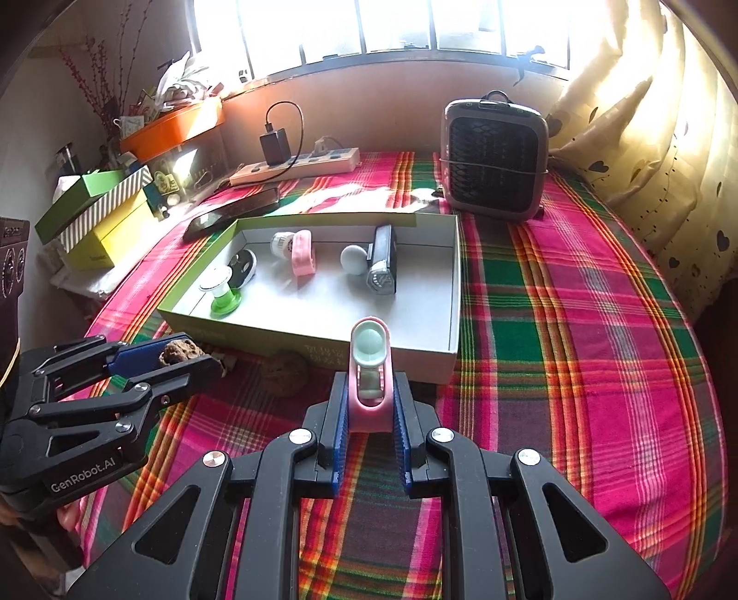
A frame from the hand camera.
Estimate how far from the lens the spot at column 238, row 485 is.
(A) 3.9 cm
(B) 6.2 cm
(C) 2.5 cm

B

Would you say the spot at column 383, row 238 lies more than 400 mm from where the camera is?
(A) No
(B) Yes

A

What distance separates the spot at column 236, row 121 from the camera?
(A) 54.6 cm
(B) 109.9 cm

A

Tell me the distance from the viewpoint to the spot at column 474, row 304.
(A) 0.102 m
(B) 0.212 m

B

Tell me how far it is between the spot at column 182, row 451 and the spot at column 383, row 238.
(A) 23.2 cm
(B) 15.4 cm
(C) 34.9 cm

A

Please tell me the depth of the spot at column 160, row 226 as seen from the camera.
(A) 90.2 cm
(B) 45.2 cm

B

